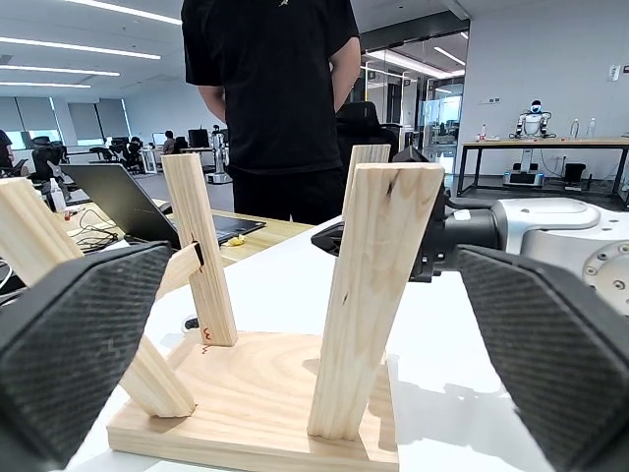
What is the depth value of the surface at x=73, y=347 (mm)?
Roughly 57 millimeters.
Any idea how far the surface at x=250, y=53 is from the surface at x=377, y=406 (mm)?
Roughly 929 millimeters.
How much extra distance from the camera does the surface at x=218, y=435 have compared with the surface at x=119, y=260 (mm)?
Roughly 146 millimeters.
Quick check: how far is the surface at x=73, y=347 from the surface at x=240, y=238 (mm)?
Roughly 737 millimeters.
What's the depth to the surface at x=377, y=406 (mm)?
Roughly 238 millimeters.
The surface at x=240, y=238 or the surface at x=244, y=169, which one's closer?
The surface at x=240, y=238.
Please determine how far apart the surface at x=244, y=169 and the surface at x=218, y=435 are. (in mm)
Roughly 831 millimeters.
